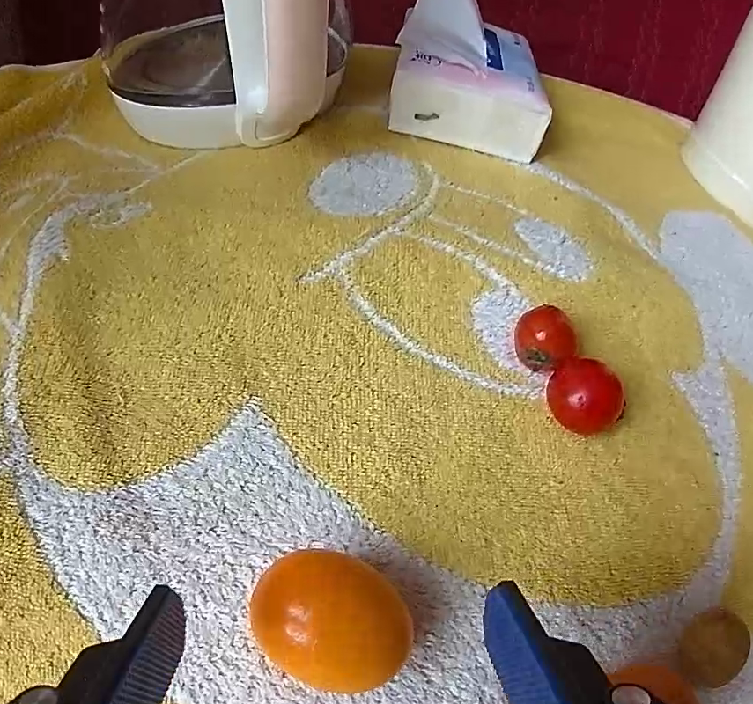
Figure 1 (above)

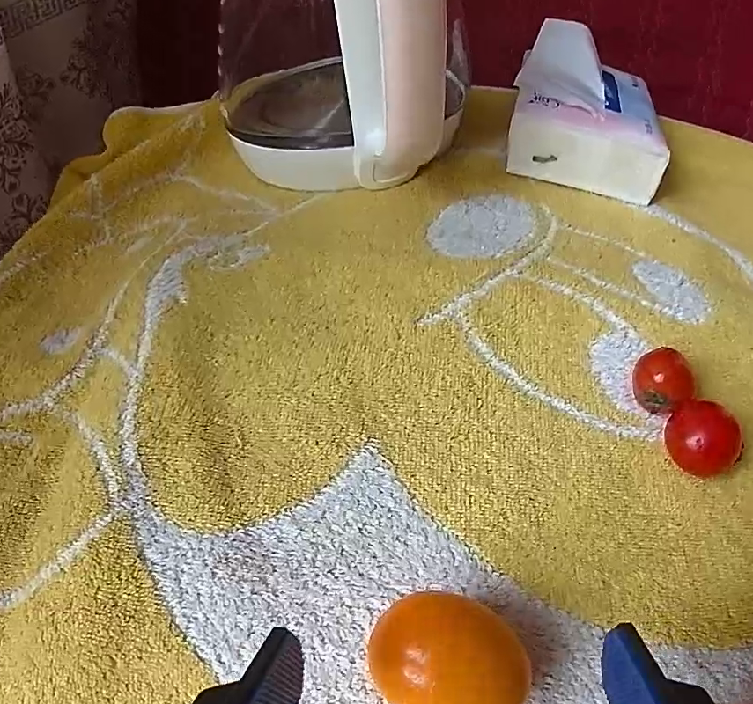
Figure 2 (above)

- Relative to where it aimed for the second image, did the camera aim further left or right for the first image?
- right
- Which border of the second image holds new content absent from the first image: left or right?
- left
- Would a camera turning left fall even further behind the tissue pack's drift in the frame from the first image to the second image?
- yes
